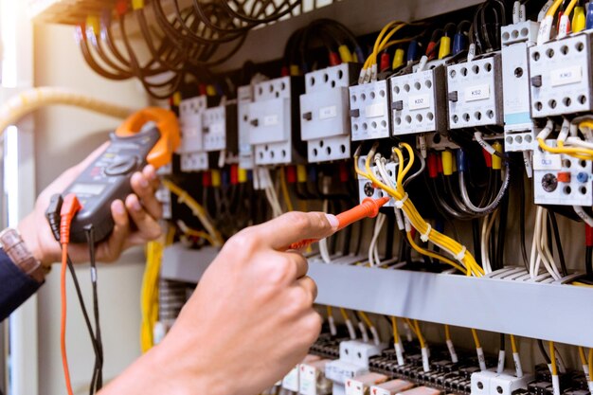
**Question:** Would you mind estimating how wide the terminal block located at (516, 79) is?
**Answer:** I'd put it at 0.9 in.

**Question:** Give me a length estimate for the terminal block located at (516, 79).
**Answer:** 4.1 in, roughly.

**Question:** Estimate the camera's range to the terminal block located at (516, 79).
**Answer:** It's about 29.7 in away.

